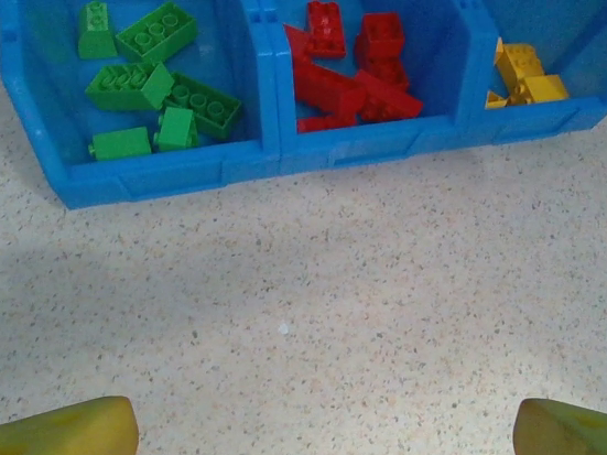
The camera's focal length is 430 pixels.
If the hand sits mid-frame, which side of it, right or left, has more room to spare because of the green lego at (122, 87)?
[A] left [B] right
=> B
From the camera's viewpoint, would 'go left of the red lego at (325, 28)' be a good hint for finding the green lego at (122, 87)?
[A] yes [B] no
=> A
